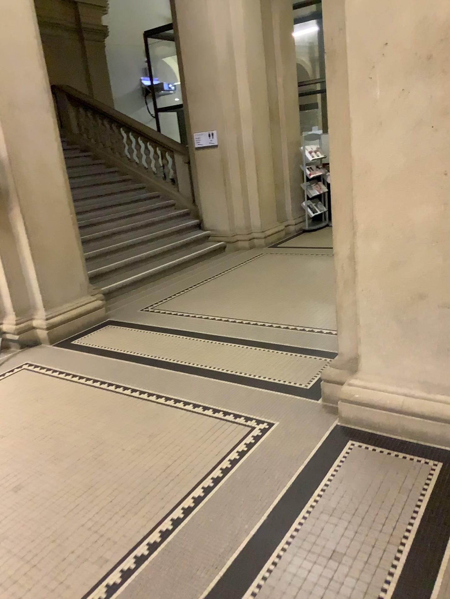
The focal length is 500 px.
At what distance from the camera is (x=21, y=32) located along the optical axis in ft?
13.9

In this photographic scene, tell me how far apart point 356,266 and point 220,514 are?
142 centimetres

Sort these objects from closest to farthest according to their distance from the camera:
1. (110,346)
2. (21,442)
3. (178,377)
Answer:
(21,442) → (178,377) → (110,346)

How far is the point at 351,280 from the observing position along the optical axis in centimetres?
278

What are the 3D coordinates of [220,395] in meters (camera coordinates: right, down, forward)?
(-0.02, 0.69, 3.36)

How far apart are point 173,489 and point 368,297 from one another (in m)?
1.41

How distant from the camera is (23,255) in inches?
180

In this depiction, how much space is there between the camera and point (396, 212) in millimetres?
2441

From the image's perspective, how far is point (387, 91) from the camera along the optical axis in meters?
2.29

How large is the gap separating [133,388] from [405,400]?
188 centimetres

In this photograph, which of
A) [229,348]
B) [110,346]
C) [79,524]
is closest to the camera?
[79,524]

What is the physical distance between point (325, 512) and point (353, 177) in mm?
1628

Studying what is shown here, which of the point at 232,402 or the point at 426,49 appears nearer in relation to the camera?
the point at 426,49

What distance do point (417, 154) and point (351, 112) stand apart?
0.40 metres

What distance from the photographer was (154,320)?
4996mm

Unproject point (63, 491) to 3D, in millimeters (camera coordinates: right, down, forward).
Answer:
(-820, 1014, 2535)

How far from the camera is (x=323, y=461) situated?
8.36 feet

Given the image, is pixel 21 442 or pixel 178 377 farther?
pixel 178 377

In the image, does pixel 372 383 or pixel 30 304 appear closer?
pixel 372 383

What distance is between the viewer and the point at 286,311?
468 centimetres

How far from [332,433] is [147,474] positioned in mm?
1042

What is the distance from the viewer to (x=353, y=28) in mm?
2309

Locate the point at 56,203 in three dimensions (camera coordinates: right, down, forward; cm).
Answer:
(-159, -85, 470)
